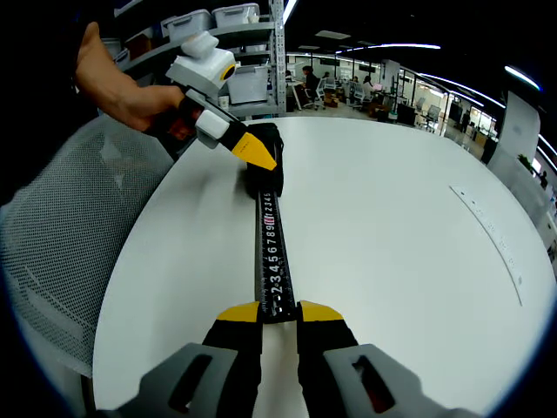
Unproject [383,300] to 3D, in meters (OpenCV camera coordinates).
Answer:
(0.090, 0.076, 0.135)

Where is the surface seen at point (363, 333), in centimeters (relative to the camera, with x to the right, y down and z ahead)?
(6.5, 9.5, 11.5)

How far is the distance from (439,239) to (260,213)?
0.771 feet

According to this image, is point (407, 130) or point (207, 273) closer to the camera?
point (207, 273)

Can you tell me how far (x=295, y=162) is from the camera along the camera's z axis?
0.315 m

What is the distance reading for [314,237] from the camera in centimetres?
19.1

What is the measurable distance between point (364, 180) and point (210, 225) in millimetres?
236

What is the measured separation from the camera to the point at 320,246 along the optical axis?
0.182 metres

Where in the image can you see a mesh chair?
[60,227]

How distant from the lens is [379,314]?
125mm

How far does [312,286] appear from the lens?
0.151 m

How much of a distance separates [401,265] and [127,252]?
32.7cm

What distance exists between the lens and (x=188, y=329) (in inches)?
4.67

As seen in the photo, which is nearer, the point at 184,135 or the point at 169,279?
the point at 169,279

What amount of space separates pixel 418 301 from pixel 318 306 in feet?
0.385

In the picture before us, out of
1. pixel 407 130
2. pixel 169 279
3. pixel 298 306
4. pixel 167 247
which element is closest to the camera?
pixel 298 306

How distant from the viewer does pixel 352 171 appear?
28.9 centimetres

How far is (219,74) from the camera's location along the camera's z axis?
0.179 metres
